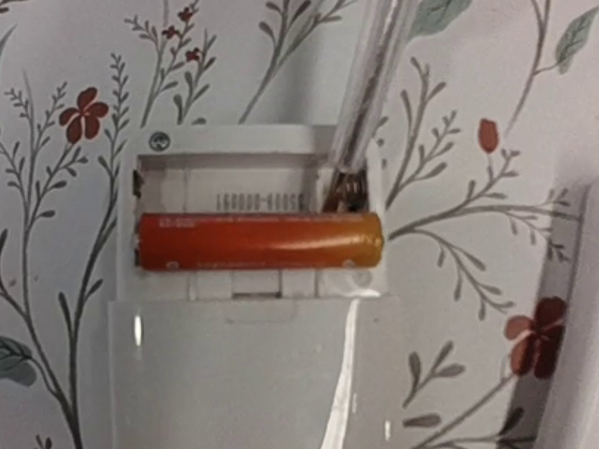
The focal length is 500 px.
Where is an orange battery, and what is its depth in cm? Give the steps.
Position in the image: (173, 241)
Edges: (138, 242), (383, 242)
Size in the image = 383 - 138 = 245 px
Actual size: about 4.5 cm
Depth = focal length * actual size / size in the image = 500 * 4.5 / 245 = 9.2 cm
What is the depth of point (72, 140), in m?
0.120
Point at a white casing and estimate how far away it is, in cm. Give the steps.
Position in the image: (259, 383)
Edges: (110, 363), (404, 363)
Size in the image = 404 - 110 = 294 px
Actual size: about 5.4 cm
Depth = focal length * actual size / size in the image = 500 * 5.4 / 294 = 9.2 cm
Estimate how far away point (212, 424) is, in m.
0.084
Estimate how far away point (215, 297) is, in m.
0.090
